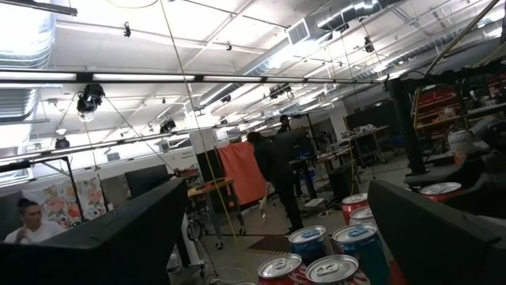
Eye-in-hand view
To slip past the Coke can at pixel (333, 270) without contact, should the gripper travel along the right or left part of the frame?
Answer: left
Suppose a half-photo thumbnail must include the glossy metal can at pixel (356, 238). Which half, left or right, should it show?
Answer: right
